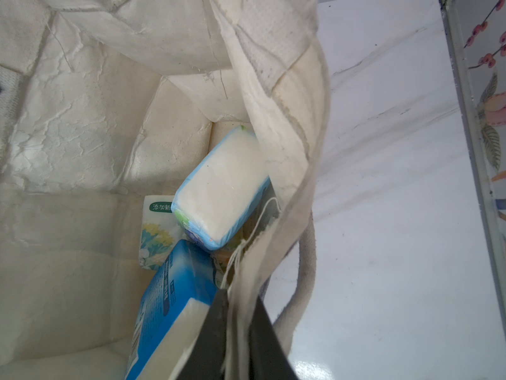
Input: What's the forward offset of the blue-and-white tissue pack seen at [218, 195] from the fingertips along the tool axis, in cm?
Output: 8.6 centimetres.
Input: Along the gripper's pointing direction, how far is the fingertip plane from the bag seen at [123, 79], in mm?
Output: 154 millimetres.
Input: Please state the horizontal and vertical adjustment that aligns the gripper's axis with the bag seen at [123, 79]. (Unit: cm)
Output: 10.7 centimetres left and 7.9 centimetres up.
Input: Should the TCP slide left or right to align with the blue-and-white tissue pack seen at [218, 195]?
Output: Left.
